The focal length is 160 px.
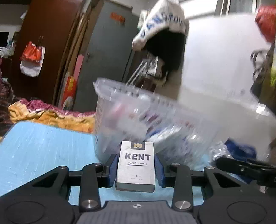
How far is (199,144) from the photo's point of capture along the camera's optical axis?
0.314m

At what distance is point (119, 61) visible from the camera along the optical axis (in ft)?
8.601

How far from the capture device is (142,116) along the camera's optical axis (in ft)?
0.801

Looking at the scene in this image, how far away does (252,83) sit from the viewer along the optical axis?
0.727 metres

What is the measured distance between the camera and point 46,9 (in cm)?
161.0

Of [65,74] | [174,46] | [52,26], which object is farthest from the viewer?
[65,74]

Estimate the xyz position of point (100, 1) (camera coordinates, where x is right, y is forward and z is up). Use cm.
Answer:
(-65.2, 223.3, 197.2)

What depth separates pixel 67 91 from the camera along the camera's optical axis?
7.457 ft

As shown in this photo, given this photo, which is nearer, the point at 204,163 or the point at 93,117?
the point at 204,163

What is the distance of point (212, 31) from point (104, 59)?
6.101 ft

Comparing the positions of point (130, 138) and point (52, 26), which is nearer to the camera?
point (130, 138)

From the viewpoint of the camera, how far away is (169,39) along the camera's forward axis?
1.273m

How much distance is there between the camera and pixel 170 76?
4.853 feet

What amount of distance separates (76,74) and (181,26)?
1.819 metres

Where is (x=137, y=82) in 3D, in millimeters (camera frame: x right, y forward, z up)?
(-5, 1910, 366)

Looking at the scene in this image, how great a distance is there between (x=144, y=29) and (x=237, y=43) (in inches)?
28.17

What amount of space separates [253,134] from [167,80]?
3.283 feet
